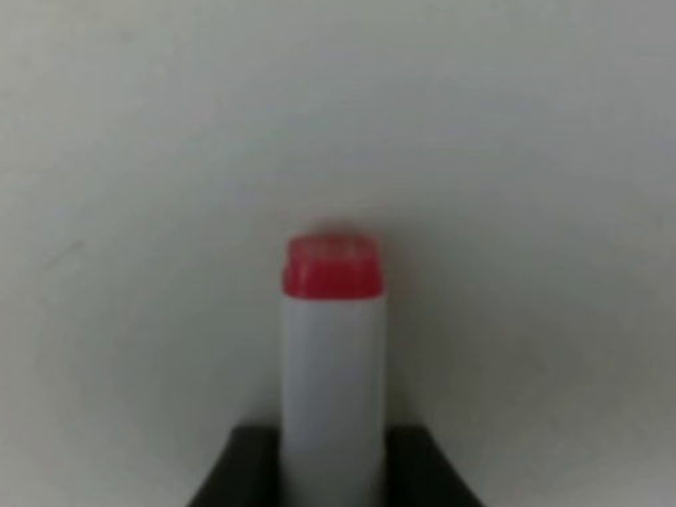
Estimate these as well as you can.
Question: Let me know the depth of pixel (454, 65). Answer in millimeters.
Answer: Maybe 109 mm.

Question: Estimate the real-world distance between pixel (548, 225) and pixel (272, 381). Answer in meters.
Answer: roughly 0.045 m

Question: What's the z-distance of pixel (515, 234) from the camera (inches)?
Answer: 4.5 in from the camera.

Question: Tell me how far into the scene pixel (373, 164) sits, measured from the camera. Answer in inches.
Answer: About 4.4 in from the camera.

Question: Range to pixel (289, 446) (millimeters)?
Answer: Roughly 104 mm.

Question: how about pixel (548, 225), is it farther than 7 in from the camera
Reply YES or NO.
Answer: NO

